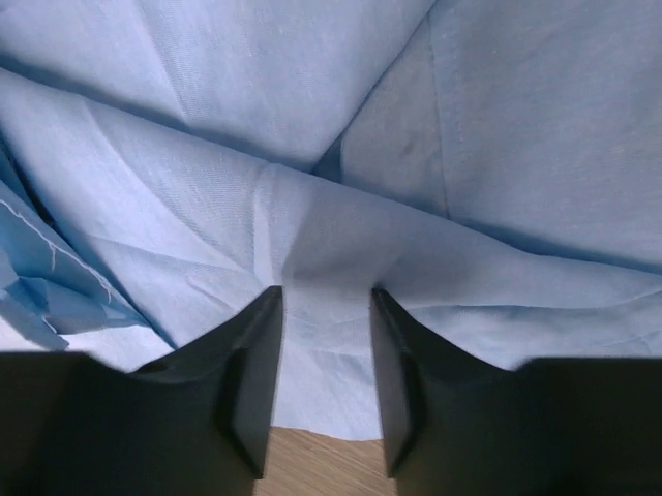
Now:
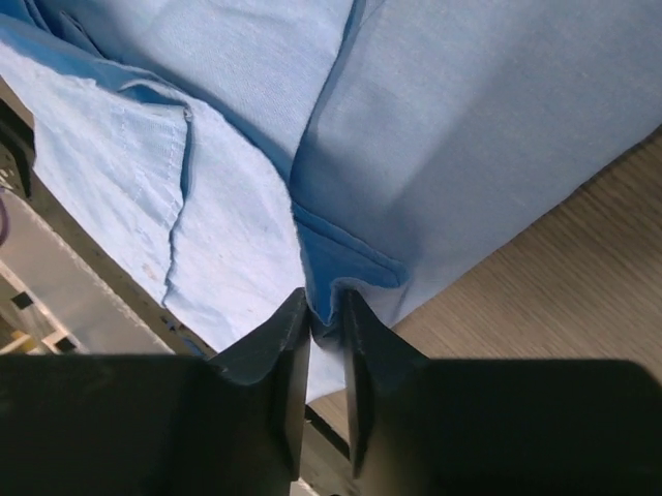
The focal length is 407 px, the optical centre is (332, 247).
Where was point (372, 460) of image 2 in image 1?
on the gripper
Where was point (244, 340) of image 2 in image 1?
on the gripper
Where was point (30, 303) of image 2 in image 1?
out of view
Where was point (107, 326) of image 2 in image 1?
out of view
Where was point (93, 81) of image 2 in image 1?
out of view
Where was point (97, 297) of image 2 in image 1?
out of view
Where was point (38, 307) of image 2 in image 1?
out of view
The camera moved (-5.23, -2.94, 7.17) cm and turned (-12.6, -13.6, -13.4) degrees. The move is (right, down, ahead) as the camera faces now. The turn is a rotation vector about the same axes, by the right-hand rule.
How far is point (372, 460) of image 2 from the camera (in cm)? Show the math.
Same point in image 1: it moves with the camera, so can't triangulate
Estimated depth ≈ 6.6 cm
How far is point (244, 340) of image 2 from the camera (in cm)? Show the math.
Same point in image 1: it moves with the camera, so can't triangulate
Estimated depth ≈ 9.3 cm
